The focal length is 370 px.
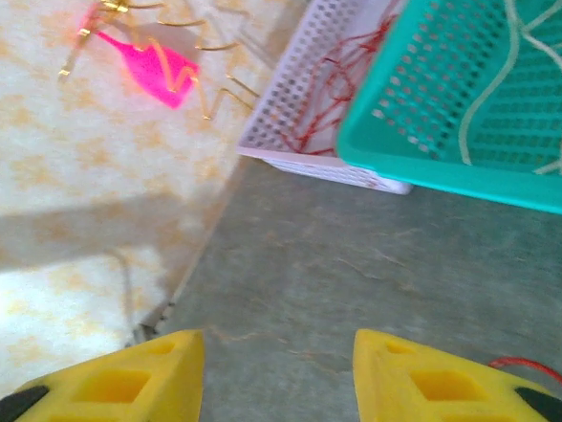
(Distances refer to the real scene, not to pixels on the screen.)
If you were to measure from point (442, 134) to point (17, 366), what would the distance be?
2.456 feet

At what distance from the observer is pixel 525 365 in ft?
0.77

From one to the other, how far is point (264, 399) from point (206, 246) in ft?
1.01

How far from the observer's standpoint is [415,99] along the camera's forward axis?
0.32 meters

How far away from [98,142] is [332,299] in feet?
1.55

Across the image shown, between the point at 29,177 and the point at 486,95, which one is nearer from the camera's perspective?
the point at 486,95

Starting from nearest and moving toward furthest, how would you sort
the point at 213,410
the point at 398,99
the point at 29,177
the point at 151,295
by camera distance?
the point at 398,99 < the point at 213,410 < the point at 29,177 < the point at 151,295

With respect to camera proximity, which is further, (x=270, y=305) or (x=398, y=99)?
(x=270, y=305)

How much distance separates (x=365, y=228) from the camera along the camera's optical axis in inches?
15.14

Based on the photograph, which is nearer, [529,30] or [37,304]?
[529,30]

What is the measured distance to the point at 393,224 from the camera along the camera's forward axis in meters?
0.36

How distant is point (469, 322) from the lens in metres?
0.27

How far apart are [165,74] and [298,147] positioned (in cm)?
23.6

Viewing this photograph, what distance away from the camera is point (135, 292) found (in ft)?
2.31

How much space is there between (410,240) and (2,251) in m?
0.61

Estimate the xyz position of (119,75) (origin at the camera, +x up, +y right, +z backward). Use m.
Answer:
(0.222, -0.264, -0.604)

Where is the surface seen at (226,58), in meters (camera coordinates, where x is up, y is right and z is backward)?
(0.279, -0.099, -0.679)

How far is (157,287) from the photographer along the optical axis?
0.72 meters

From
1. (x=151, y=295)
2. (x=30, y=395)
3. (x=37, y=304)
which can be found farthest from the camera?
(x=151, y=295)

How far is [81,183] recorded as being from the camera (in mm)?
616

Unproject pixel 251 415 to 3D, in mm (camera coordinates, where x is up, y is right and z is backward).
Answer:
(-215, -31, -393)

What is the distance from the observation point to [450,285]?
29.2cm

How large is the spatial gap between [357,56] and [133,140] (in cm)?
39.2
